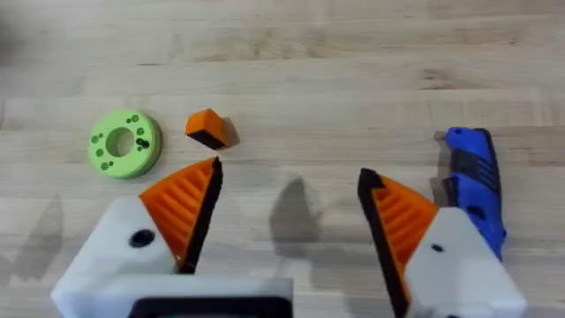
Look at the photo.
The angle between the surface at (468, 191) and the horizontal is 20 degrees.
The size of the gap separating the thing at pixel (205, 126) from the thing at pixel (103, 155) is 69 mm.
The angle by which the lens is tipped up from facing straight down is 12 degrees.
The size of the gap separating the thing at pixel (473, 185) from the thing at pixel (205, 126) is 241 mm.
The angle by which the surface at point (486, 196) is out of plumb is 84 degrees.
